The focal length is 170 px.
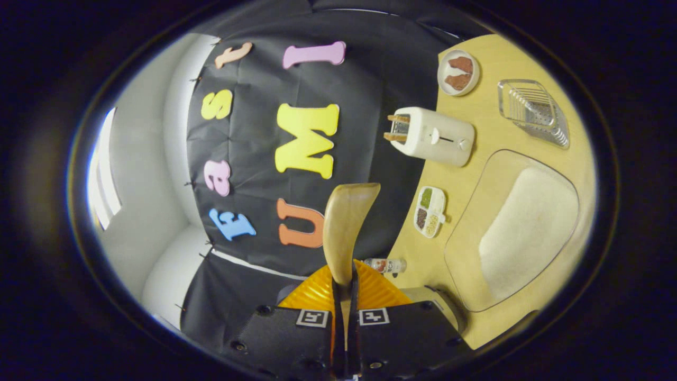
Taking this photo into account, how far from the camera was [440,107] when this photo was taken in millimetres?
490

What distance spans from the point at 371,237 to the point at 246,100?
105.1cm

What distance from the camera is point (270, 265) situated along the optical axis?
0.981 m

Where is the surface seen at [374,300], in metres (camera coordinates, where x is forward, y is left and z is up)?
(0.077, -0.019, -0.068)

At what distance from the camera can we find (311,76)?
1.834 feet

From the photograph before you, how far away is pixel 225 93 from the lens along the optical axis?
637 mm

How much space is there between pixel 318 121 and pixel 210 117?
73.5 centimetres

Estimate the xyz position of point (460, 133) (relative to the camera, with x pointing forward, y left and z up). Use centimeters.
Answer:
(28.1, -26.4, 15.1)

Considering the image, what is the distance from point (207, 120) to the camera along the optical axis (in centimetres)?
72.1

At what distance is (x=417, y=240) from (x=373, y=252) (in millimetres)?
362

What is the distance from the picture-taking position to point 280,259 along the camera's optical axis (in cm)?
97.3

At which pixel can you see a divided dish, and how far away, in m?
(429,211), 0.502 m

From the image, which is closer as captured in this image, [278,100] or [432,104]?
[432,104]

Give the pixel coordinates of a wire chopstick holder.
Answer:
(534, 111)

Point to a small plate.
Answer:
(458, 72)

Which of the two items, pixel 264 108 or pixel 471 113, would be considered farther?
pixel 264 108

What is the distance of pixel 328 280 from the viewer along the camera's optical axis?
10.4cm

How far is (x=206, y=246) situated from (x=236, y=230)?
0.349m

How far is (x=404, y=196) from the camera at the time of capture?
2.416ft

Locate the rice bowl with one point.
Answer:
[521, 227]

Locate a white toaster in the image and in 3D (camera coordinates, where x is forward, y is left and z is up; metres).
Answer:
(434,136), at (0.294, -0.195, 0.135)

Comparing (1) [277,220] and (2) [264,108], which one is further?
(1) [277,220]

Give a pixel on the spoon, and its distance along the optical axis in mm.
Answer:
(346, 227), 97 mm
